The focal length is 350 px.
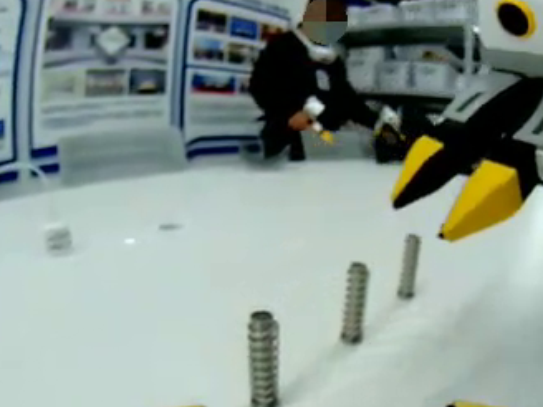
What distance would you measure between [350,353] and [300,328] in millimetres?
46

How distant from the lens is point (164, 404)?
0.168 metres

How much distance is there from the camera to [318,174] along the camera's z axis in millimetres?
1075

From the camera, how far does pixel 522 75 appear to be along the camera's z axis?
0.177 m

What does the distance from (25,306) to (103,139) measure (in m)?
0.840

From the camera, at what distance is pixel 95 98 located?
1.859 meters

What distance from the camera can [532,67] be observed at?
0.164 m

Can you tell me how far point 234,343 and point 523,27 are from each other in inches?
10.92

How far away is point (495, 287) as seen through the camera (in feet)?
1.002

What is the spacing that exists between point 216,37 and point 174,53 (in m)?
0.344

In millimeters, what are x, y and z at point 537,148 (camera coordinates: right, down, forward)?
(135, -34, 143)

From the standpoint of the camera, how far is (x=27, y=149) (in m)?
1.639

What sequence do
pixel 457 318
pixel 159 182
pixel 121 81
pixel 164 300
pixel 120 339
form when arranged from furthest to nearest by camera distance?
pixel 121 81 > pixel 159 182 > pixel 164 300 > pixel 457 318 > pixel 120 339

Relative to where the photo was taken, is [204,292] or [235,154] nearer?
[204,292]

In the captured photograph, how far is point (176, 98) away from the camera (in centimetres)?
221.2

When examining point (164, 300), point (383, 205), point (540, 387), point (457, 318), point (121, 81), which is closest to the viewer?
point (540, 387)

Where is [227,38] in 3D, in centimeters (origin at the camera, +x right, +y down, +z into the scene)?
(-34.8, -120.1, 235.5)

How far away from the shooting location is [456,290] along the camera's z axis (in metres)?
0.303

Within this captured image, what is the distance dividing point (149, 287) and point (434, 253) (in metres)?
0.335

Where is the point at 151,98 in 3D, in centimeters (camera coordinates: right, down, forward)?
(-78.0, -68.2, 210.2)

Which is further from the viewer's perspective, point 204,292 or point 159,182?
point 159,182

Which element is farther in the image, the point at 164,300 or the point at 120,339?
the point at 164,300

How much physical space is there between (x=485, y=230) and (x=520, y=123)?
40.1cm
